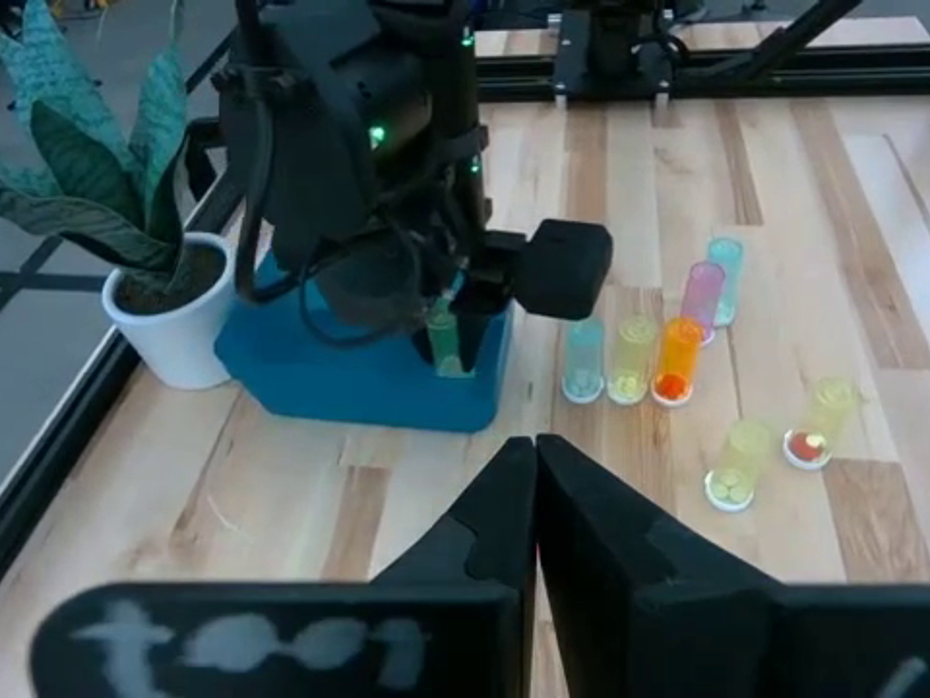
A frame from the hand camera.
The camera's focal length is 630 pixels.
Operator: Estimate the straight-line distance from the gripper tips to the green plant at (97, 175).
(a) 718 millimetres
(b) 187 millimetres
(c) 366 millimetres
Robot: (c)
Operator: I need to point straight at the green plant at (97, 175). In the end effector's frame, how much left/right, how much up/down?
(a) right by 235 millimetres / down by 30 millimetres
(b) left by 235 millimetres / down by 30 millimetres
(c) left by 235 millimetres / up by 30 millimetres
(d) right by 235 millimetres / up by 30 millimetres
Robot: (c)
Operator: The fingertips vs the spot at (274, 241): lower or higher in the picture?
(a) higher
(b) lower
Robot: (b)
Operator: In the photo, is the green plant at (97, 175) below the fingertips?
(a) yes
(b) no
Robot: (b)
